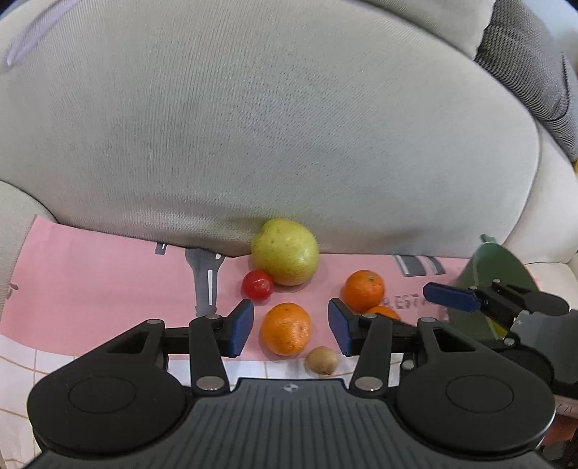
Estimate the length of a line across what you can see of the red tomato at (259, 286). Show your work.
Real size ≈ 3.0 cm
Endpoints: (243, 278), (272, 293)
Size in pixels = sqrt((272 - 243)^2 + (293 - 278)^2) = 33 px
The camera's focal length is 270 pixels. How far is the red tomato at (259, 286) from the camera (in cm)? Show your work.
Depth = focal length * real size / size in pixels = 270 * 3.0 / 33 = 24.5 cm
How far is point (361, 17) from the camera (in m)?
0.201
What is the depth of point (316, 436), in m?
0.044
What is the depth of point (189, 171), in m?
0.238
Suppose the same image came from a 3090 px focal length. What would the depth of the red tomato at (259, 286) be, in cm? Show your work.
Depth = focal length * real size / size in pixels = 3090 * 3.0 / 33 = 280.9 cm
